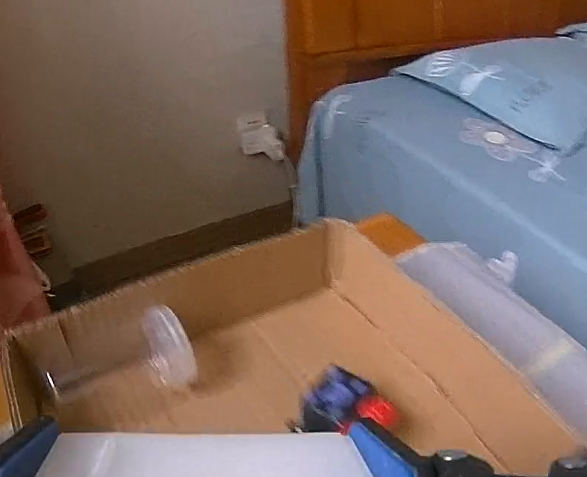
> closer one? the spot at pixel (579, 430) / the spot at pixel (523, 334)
the spot at pixel (579, 430)
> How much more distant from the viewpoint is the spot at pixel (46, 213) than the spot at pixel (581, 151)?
~0.193 meters
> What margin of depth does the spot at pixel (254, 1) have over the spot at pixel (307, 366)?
~0.824 meters
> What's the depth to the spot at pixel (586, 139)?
~0.990 meters
